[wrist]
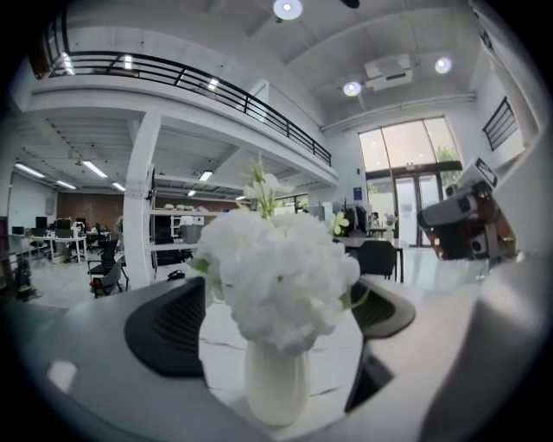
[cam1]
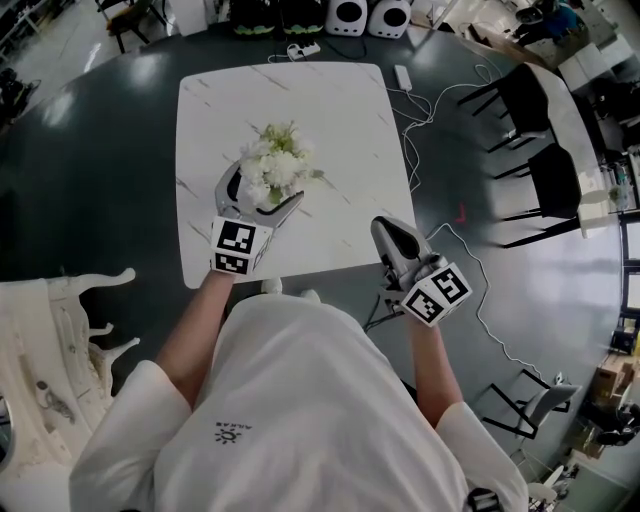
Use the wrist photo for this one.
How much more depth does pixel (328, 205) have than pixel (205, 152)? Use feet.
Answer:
7.3
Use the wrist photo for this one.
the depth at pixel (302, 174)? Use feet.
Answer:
14.2
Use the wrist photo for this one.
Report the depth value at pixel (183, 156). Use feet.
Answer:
8.2
